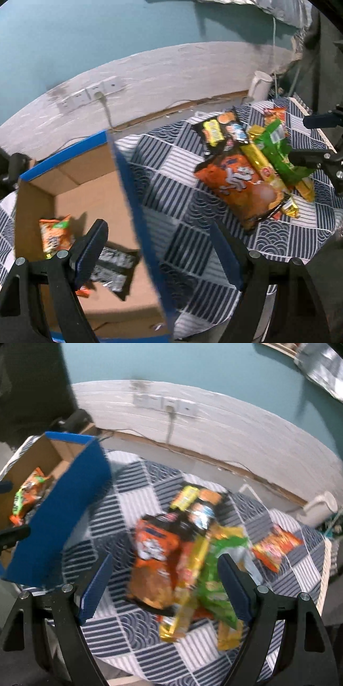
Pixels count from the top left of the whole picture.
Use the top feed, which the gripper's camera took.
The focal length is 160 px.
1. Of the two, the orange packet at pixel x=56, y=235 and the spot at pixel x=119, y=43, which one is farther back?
Looks like the spot at pixel x=119, y=43.
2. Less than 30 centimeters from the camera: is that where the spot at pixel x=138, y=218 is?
Yes
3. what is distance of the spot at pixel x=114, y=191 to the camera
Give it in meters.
0.307 meters, roughly.
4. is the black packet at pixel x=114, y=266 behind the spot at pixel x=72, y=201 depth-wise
No
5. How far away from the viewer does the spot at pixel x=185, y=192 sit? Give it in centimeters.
The camera is 29.4 centimeters from the spot at pixel x=185, y=192.
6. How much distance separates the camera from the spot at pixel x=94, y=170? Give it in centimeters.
Looks like 30.3 centimeters.
